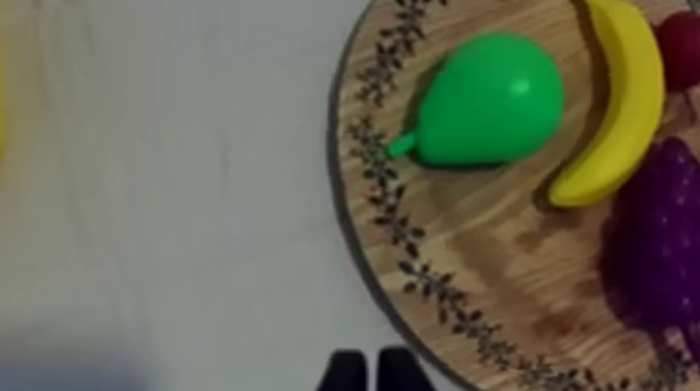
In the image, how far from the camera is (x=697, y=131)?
0.432m

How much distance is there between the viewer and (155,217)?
0.371 metres

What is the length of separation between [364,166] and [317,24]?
9.7 cm

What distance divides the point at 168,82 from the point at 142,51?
2.6cm

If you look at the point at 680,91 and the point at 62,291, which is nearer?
the point at 62,291

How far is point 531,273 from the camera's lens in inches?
15.41

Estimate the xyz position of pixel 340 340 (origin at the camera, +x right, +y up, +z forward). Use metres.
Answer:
(-0.005, -0.077, 0.367)

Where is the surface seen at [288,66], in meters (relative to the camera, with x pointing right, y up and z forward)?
(-0.036, 0.075, 0.405)

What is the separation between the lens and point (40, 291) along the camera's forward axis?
35.1 centimetres

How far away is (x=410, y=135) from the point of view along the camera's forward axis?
0.382 m

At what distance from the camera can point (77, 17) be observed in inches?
15.59

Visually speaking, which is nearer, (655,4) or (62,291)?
(62,291)

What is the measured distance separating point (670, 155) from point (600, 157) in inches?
1.99

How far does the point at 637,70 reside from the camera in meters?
0.398

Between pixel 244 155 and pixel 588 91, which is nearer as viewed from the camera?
pixel 244 155

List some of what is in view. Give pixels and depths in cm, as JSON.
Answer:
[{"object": "pear", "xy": [488, 104], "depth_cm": 35.7}]

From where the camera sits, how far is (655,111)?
0.390 meters

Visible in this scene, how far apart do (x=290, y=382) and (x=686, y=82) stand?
0.313 meters
